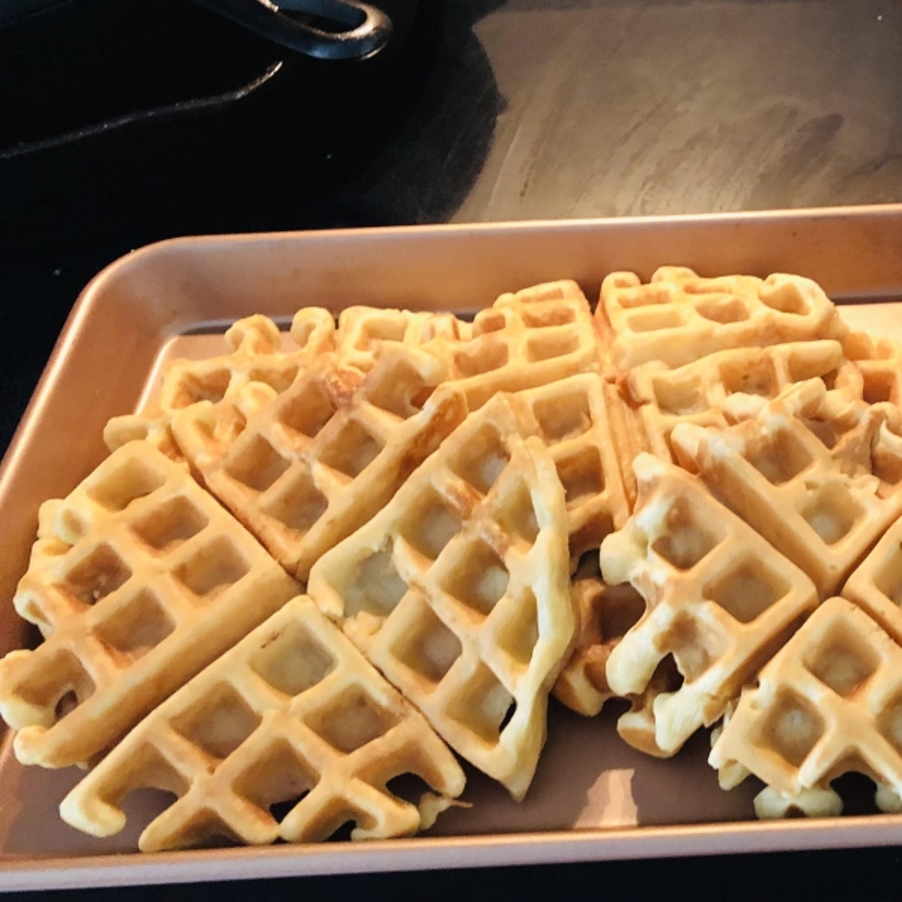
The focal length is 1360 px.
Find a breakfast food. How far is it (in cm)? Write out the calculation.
Location: (274, 749)
Edge pixels: (66, 797), (427, 725)
Size in pixels = sqrt((427 - 66)^2 + (797 - 725)^2) = 368 px
Real size ≈ 11.5 cm
Depth = focal length * real size / size in pixels = 1360 * 11.5 / 368 = 42.5 cm
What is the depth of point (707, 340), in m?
0.492
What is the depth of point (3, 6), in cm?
51.1
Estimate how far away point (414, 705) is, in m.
0.429
